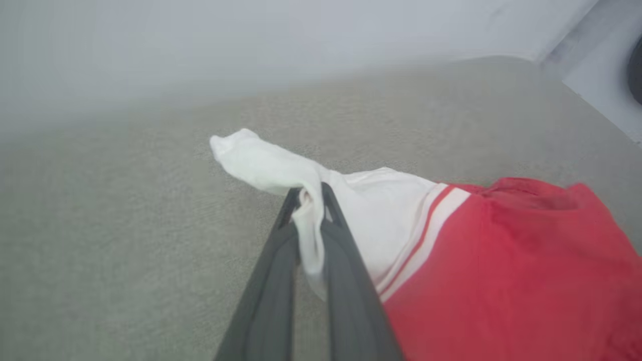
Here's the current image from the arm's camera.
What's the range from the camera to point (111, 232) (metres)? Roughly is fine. ~0.20 m
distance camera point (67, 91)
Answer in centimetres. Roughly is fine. ~35 cm
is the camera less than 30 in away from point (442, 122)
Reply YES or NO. YES
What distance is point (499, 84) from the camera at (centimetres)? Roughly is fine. ~45 cm
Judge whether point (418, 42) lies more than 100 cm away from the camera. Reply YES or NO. NO
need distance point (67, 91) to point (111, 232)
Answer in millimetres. ~312 mm
